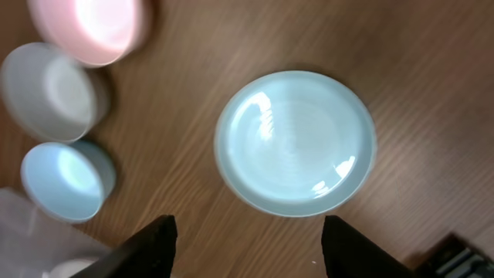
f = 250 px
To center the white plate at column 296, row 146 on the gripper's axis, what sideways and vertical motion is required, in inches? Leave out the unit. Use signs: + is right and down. 2.5, 2.7
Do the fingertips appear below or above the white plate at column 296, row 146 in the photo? below
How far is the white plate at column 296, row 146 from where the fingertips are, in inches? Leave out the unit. 9.0
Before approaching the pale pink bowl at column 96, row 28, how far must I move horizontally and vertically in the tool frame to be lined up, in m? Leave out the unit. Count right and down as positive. -0.184, -0.067
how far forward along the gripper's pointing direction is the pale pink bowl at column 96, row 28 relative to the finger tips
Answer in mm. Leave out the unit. 261
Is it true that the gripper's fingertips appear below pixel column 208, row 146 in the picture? yes
